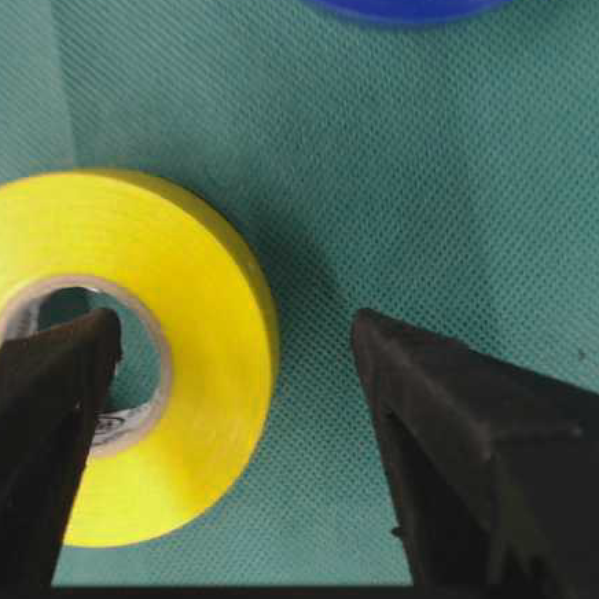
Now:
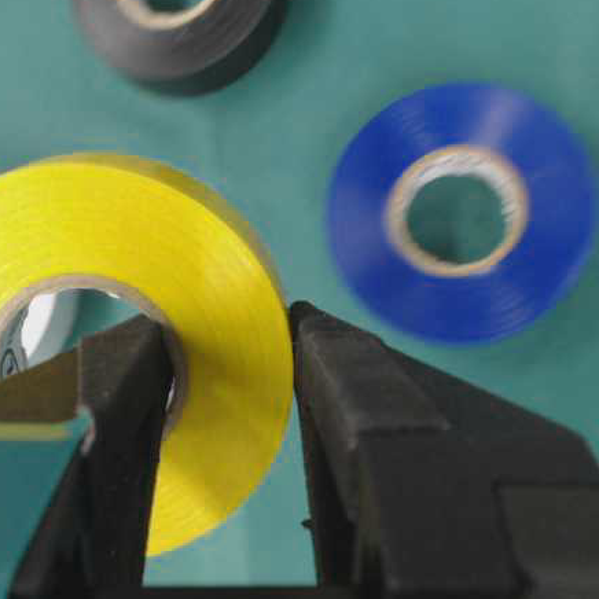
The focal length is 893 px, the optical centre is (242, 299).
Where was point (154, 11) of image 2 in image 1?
out of view
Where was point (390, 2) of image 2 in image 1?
out of view
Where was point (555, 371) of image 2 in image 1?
[558, 61]
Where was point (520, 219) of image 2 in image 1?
out of view
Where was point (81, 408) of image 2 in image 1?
on the gripper
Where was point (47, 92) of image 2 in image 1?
out of view
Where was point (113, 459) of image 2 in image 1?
on the gripper
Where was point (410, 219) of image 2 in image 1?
out of view
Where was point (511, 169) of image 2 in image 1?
out of view
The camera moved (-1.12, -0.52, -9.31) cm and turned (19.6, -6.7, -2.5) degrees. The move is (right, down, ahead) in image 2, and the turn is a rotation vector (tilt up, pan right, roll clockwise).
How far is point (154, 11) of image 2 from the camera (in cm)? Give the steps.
Match in image 1: out of view, so can't triangulate
Depth ≈ 30.2 cm
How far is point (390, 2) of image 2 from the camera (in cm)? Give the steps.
Match in image 1: out of view, so can't triangulate
Depth ≈ 28.2 cm
